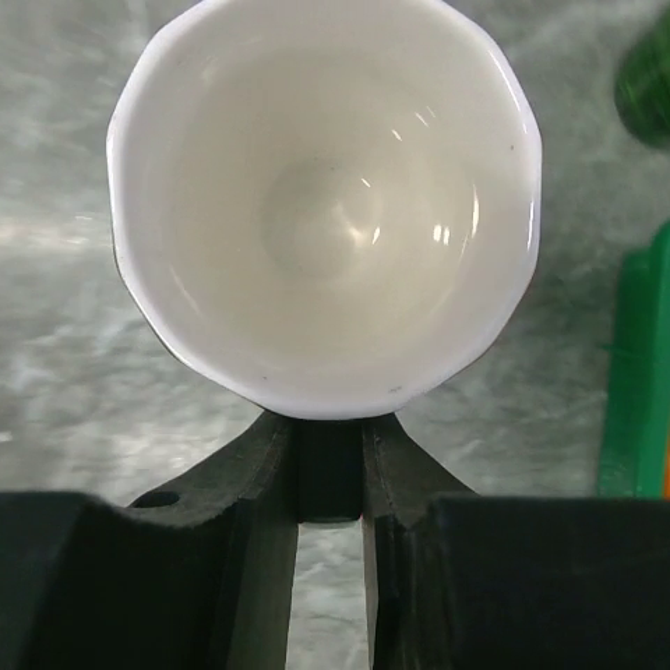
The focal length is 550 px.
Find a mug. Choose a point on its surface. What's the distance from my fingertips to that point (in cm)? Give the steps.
Where the fingertips would meet: at (331, 400), depth ≈ 14.9 cm
Mug: at (327, 161), depth ≈ 12.2 cm
Ahead = object depth − fingertip depth = 12.2 − 14.9 = -2.7 cm
Right of the fingertips ≈ 0.0 cm
Down from the fingertips ≈ -5.6 cm
Total distance = √(ahead² + right² + down²) = √((-2.7)² + 0.0² + (-5.6)²) = 6.2 cm
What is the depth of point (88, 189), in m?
0.27
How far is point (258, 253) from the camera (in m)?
0.12
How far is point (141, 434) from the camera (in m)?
0.28
